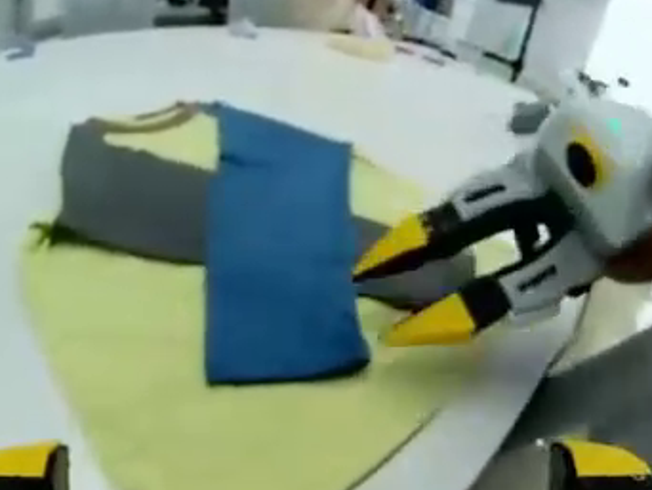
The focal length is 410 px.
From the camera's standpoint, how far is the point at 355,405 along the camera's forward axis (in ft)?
0.66

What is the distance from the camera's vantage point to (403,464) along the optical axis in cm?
17.8

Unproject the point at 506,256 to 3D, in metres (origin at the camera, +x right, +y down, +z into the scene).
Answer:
(0.170, 0.009, 0.356)

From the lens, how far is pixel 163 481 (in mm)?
144

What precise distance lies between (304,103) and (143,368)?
48.8 cm

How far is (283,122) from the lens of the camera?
472 mm

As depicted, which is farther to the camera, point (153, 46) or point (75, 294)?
point (153, 46)

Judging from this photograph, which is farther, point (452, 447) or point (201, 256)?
point (201, 256)

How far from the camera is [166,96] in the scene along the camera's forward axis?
1.684 ft

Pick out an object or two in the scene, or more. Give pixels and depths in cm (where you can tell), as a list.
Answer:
- grey band (121, 195)
- blue band (279, 262)
- yellow template (187, 443): 16.2 cm

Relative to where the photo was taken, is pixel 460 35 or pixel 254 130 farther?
pixel 460 35

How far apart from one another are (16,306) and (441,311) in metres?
0.25

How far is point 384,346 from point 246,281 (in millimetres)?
94

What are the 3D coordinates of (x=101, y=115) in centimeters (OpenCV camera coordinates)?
(-27.1, -16.3, 42.6)

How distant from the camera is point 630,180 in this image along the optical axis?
0.476 ft

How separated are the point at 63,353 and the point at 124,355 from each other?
0.04m

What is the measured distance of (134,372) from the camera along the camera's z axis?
183mm

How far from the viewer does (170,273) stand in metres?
0.24
